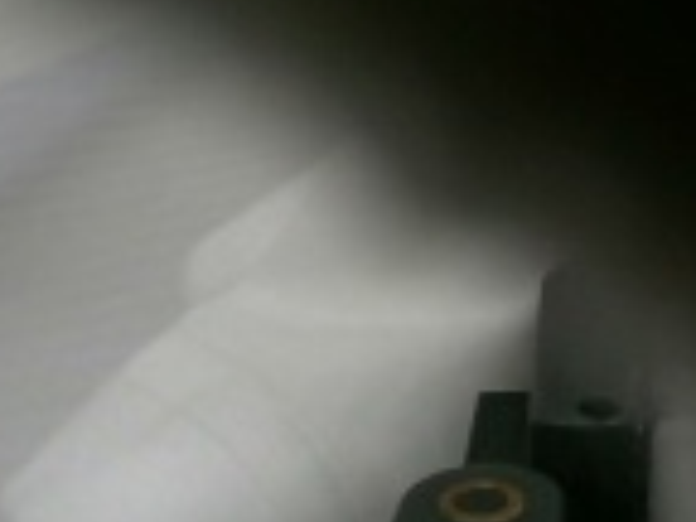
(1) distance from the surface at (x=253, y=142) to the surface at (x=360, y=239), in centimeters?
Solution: 1.6 centimeters
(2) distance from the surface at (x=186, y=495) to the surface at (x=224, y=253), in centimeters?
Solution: 2.6 centimeters
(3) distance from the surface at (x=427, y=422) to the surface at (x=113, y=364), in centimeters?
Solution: 3.4 centimeters
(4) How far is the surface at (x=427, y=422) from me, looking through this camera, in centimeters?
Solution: 10.8 centimeters
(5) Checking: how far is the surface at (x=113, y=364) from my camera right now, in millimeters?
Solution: 118 millimeters
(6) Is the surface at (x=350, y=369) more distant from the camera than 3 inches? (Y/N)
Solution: Y
